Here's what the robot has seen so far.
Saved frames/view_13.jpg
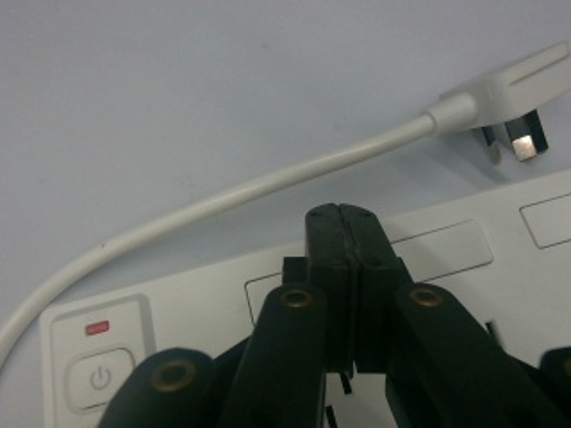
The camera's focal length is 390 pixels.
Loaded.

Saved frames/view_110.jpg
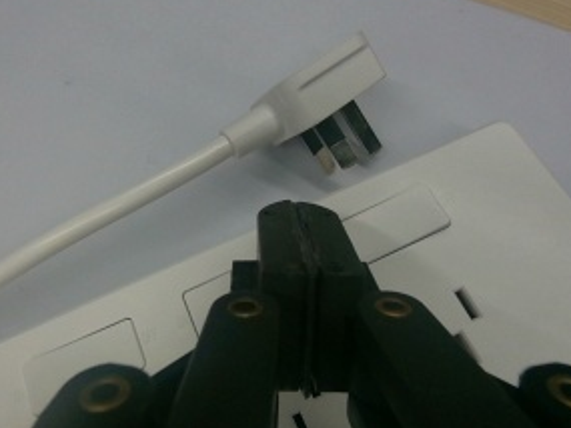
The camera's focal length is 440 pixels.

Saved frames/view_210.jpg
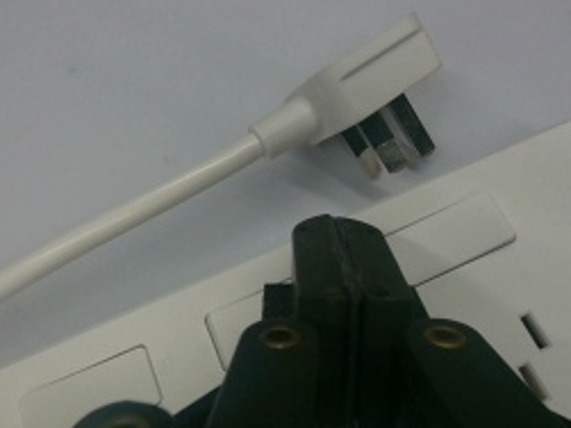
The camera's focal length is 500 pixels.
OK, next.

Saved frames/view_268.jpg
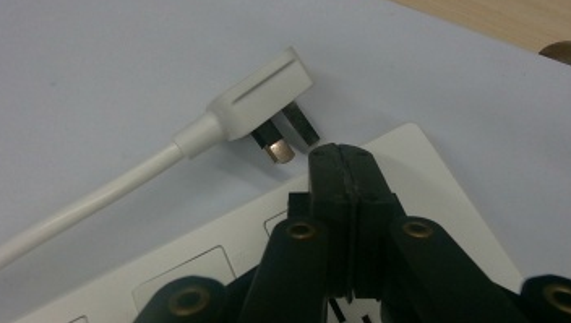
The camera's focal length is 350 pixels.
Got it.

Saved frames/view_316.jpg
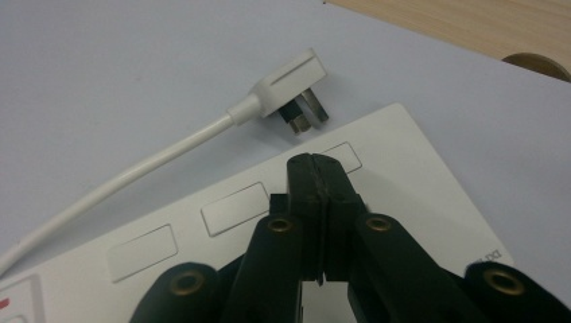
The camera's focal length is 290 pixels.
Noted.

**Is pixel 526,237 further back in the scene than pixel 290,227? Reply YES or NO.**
YES

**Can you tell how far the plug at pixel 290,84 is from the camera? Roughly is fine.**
142 mm

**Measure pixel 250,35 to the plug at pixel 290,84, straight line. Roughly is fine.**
82 mm

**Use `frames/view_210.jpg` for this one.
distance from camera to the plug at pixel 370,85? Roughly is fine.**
125 mm

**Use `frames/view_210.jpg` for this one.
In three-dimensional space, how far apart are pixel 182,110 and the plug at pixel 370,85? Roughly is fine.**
70 mm

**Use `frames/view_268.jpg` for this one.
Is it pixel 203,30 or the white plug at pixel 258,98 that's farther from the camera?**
pixel 203,30

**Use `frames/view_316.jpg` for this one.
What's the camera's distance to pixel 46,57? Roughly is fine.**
206 mm

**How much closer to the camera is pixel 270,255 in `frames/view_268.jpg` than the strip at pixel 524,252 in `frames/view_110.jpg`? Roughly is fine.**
54 mm

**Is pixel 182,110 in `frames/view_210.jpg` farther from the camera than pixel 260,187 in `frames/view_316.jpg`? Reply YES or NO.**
YES

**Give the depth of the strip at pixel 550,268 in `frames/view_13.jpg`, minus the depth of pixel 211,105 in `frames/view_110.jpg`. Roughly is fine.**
-58 mm

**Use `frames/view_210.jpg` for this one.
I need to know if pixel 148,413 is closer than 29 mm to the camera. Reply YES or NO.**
NO

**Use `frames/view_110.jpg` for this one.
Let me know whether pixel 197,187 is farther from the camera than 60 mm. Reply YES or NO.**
YES

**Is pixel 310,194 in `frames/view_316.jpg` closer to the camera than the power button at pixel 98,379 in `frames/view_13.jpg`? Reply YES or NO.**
YES

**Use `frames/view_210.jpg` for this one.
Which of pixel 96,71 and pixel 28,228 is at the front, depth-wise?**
pixel 28,228

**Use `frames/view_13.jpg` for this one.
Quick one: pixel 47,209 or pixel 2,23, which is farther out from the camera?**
pixel 2,23

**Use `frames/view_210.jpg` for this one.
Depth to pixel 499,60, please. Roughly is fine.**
170 mm

